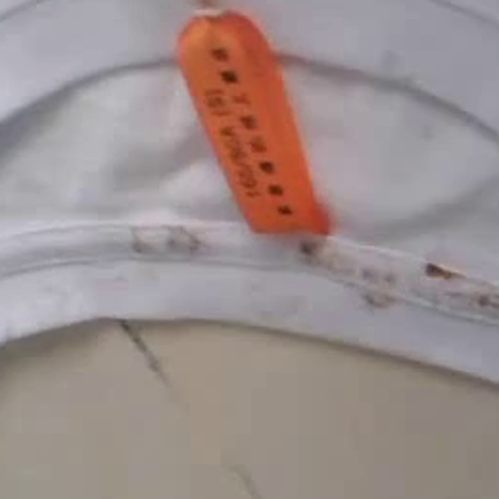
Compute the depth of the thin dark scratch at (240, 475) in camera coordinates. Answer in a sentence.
It's 23.9 centimetres away.

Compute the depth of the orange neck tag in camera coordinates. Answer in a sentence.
It's 18.4 centimetres away.

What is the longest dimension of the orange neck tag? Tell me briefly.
Roughly 4.7 centimetres.

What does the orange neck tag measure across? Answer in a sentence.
I'd estimate 1.7 centimetres.

